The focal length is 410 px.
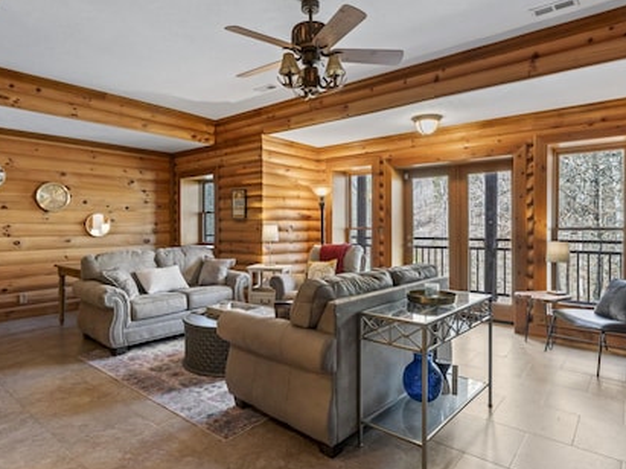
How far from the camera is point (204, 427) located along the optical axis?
2.63 m

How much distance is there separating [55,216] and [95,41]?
11.3 ft

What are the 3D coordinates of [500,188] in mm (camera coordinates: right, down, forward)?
(2479, -619, 5254)

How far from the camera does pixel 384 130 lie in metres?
5.49

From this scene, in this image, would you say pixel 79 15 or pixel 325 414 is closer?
pixel 325 414

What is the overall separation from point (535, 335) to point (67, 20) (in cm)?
543

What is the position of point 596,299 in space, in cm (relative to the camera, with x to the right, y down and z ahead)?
(326, 74, 458)

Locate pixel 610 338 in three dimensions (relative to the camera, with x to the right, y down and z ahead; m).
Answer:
(3.12, 1.09, 4.18)

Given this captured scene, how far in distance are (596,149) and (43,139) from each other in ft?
23.2

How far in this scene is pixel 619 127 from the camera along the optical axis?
4.09 m

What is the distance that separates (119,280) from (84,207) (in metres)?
2.50

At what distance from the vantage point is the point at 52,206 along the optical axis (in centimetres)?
591

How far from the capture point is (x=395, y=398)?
2702mm

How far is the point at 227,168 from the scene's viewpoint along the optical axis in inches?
249

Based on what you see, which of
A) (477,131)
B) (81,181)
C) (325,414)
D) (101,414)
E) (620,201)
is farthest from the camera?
(81,181)

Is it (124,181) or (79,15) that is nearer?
(79,15)

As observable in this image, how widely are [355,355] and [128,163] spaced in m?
5.75

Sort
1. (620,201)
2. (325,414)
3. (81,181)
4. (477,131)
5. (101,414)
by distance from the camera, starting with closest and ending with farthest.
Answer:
(325,414), (101,414), (620,201), (477,131), (81,181)

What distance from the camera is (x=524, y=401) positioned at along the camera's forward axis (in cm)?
297

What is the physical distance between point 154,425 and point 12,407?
44.7 inches

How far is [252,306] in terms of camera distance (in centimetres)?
363

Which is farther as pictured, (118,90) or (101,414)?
(118,90)

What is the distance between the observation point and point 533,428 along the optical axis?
8.41 ft
